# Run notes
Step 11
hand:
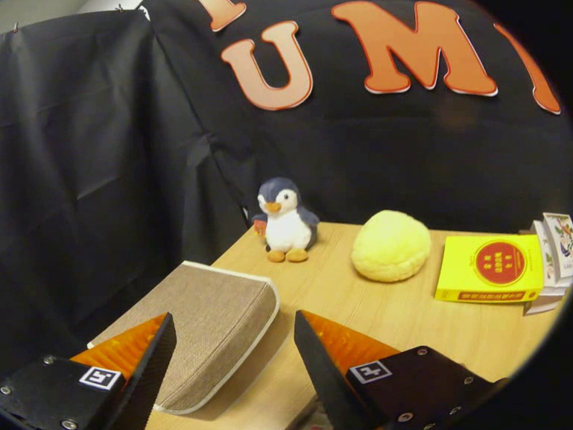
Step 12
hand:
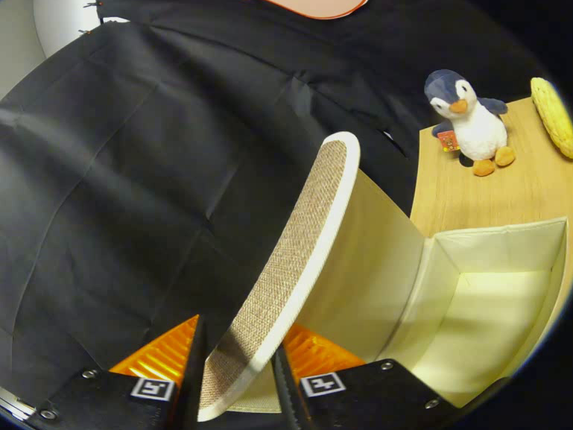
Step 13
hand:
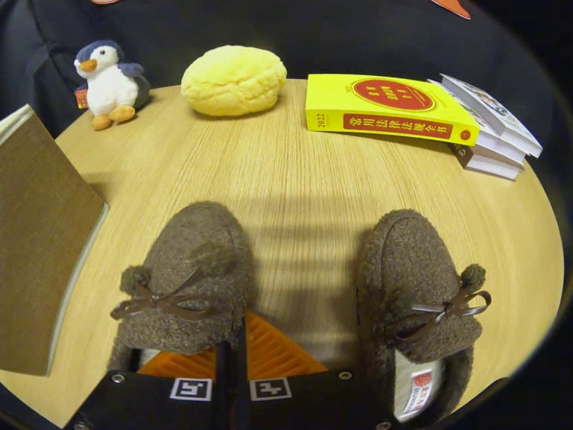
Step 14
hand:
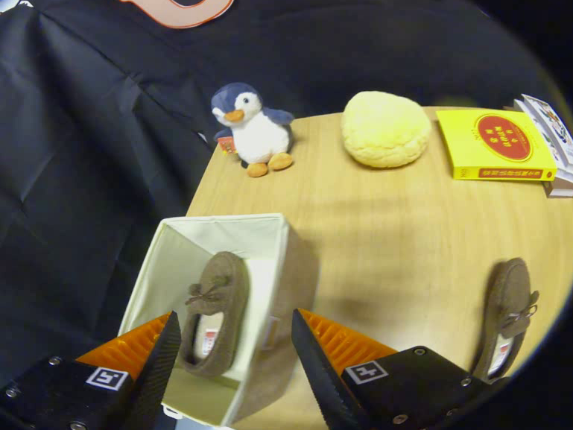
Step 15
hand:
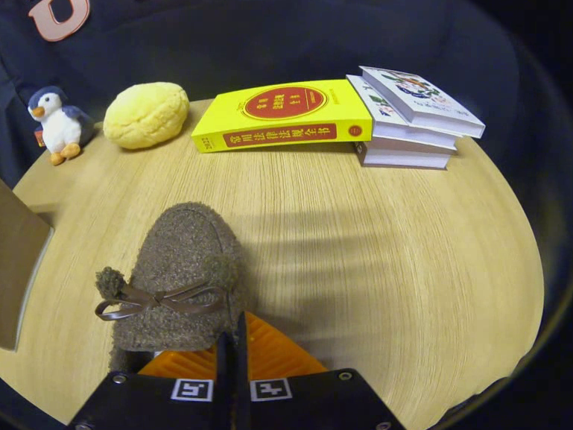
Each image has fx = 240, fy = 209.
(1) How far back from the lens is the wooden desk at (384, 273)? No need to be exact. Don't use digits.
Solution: Twenty-three centimetres
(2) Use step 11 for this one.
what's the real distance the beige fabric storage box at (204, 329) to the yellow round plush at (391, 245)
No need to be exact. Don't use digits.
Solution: Thirty-six centimetres
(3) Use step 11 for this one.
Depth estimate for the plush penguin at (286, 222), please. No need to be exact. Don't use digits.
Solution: Sixty centimetres
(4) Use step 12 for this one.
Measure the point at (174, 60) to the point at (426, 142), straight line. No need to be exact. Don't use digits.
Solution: Eighty-five centimetres
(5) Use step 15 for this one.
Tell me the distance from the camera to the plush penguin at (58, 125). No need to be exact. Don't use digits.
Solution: Thirty-three centimetres
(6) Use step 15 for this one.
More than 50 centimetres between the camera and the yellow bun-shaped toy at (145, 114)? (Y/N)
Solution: N
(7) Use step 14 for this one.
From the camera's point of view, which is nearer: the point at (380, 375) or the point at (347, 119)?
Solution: The point at (380, 375)
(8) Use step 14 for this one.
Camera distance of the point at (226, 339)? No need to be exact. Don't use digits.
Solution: Thirty centimetres
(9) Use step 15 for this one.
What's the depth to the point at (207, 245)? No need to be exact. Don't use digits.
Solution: Fifteen centimetres
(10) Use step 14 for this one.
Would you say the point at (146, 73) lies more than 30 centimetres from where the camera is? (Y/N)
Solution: Y
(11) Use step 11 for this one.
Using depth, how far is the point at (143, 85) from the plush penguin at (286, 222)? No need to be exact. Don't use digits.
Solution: Eighty-six centimetres
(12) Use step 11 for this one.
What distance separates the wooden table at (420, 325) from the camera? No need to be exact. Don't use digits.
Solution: Thirty-five centimetres
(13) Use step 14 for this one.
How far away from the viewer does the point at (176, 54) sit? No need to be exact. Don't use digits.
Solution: Fifty-five centimetres
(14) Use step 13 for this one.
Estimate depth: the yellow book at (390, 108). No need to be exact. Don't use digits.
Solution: Twenty-eight centimetres
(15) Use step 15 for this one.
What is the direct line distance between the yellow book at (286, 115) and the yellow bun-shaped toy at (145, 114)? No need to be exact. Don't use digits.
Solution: Twenty-three centimetres
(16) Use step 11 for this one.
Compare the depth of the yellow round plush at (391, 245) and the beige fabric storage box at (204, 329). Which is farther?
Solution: The yellow round plush
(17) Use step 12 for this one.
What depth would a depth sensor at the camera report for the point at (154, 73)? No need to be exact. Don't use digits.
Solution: Sixty-one centimetres
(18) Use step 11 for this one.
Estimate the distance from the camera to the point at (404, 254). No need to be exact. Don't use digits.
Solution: Forty-three centimetres
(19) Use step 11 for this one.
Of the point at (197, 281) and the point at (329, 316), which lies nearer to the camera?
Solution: The point at (197, 281)
